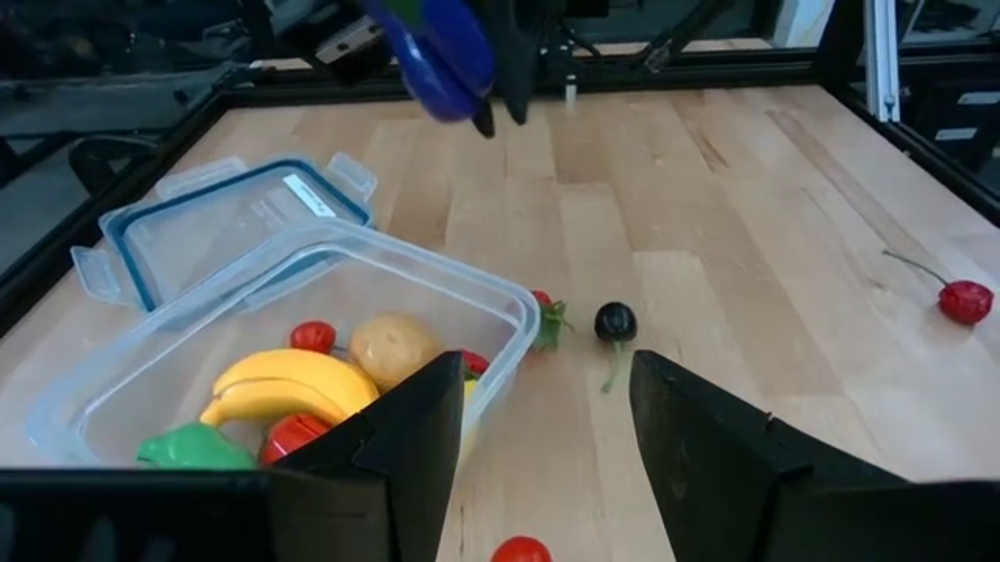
- For a vector drawn from the banana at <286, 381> to the strawberry at <553, 306> in image coordinates, does its horizontal component point right or left?
- right
- For a person standing where the camera is and facing the same way, which hand, left or right, is nearer to the tupperware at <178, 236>?
- left
- If the image were spun a whole turn in its own plane, would the strawberry at <553, 306> lie to the right or left of the tupperware?
- right
- If I tell someone to run a cable straight from the camera to one object, which needs less cable, the tupperware or the banana?
- the banana
- With view-space z negative in front of the camera, would the banana or the tupperware have a z of smaller magnitude? Answer the tupperware or the banana.
- the banana
- Which half of the photo could be discarded by mistake without losing the banana, left or right?
- right
